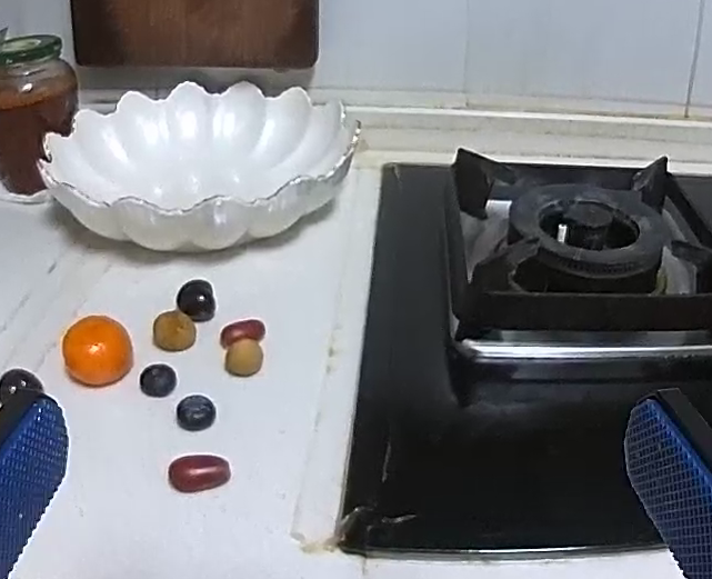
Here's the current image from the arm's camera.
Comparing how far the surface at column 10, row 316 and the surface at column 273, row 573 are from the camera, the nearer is the surface at column 273, row 573.
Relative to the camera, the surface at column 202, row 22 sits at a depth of 63.9 cm.
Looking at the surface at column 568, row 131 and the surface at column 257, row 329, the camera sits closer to the surface at column 257, row 329.
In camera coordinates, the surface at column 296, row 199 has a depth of 50.4 cm.
